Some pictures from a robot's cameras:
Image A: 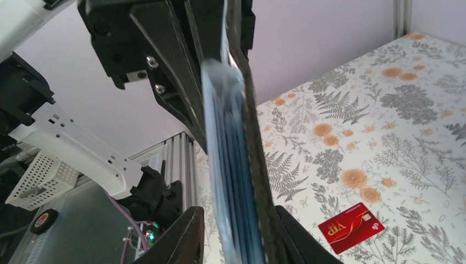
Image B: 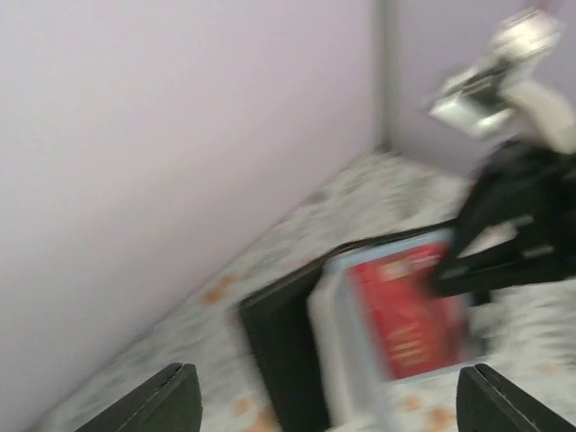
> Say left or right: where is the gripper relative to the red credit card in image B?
Left
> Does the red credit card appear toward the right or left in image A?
Right
